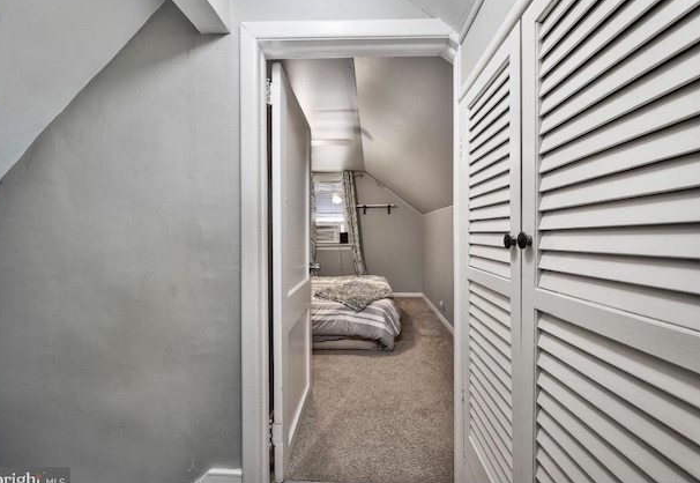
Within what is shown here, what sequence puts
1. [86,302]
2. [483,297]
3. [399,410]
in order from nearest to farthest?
[483,297]
[86,302]
[399,410]

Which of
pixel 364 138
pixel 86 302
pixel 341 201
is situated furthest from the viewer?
pixel 341 201

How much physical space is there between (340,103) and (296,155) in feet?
3.49

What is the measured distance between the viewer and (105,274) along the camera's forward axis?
1.29 meters

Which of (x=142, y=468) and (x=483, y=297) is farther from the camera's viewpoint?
(x=142, y=468)

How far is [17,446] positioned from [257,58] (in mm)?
1850

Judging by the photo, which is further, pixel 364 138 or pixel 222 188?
pixel 364 138

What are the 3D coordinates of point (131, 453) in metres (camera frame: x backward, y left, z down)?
(-1.32, 0.88, 0.85)

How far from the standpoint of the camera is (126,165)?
1.27 meters

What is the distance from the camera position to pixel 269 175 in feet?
4.83

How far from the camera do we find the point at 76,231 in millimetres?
1288

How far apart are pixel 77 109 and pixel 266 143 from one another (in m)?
0.72

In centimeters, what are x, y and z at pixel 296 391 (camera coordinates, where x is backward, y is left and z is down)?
(-178, 29, 82)

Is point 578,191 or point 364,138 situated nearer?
point 578,191

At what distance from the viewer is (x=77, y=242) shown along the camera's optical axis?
1290 mm

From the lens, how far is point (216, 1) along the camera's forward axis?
1.11m

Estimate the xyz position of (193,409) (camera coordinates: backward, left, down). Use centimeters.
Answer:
(-129, 62, 66)

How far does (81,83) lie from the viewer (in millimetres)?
1228

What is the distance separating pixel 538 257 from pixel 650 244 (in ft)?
0.88

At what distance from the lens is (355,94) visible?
7.87 ft

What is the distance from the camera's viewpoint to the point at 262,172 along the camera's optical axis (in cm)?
129

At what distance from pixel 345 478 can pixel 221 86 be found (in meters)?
1.77

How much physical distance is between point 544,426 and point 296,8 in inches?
61.1
